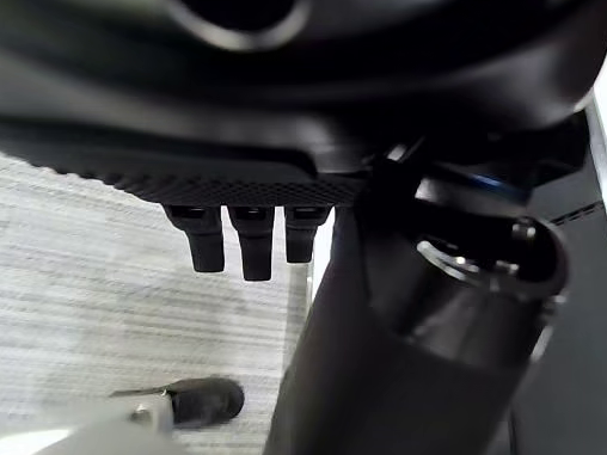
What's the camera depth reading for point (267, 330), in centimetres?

61.1 centimetres

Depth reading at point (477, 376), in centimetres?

6.2 centimetres

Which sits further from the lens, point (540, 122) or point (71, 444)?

point (71, 444)

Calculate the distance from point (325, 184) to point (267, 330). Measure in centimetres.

56.6 centimetres

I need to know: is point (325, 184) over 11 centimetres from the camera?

no

